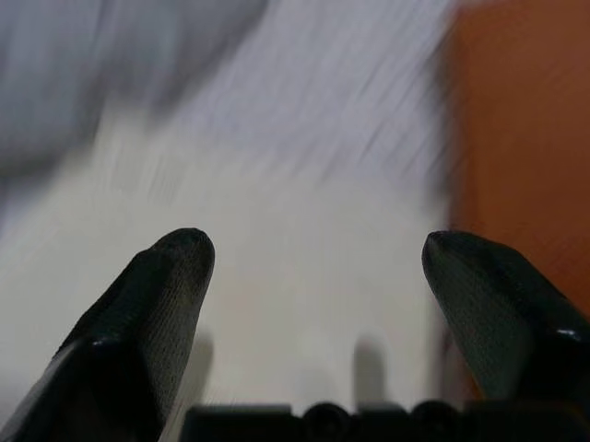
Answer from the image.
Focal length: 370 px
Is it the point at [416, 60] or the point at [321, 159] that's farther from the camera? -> the point at [416, 60]
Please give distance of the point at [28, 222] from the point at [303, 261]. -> 131 mm
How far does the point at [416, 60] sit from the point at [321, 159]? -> 163 mm
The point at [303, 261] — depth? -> 186 mm
